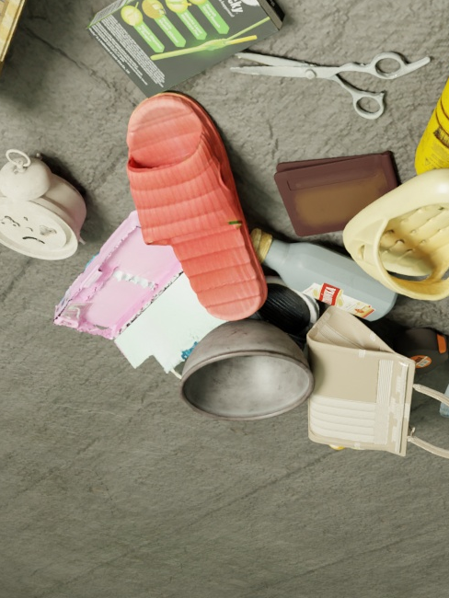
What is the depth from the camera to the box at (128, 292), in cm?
97.0
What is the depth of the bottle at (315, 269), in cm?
88.8
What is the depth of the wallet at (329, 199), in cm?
83.0
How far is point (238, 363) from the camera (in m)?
0.885
